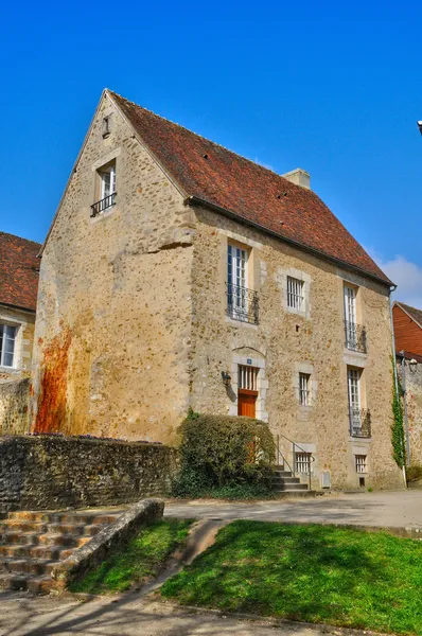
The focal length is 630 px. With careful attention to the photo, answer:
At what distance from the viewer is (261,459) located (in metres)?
13.0

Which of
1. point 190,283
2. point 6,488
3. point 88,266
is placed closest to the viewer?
point 6,488

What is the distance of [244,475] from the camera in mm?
12789

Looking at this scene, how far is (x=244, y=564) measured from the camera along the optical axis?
5957mm

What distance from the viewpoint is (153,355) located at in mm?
14164

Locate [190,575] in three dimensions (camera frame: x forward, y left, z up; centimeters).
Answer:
(604, 20, -246)

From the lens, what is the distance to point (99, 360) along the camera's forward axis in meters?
15.6

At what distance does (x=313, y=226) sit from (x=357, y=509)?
1055cm

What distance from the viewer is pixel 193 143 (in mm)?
17594

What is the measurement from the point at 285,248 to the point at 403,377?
22.9 feet

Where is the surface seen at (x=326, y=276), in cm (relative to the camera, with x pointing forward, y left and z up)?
(1772, -323, 118)

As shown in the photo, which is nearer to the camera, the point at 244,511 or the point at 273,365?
the point at 244,511

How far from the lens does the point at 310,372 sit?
1650cm

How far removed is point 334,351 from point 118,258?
6450 mm

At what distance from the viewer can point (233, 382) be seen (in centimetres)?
1418

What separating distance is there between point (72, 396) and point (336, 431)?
23.1 ft

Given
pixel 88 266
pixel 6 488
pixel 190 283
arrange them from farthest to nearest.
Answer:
pixel 88 266, pixel 190 283, pixel 6 488

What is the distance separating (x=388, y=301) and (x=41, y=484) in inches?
536

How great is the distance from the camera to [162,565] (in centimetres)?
654

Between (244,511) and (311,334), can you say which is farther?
(311,334)

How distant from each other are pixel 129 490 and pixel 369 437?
8.93 m

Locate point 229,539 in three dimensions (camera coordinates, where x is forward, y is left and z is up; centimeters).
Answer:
(668, -20, -234)

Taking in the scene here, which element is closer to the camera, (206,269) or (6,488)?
(6,488)
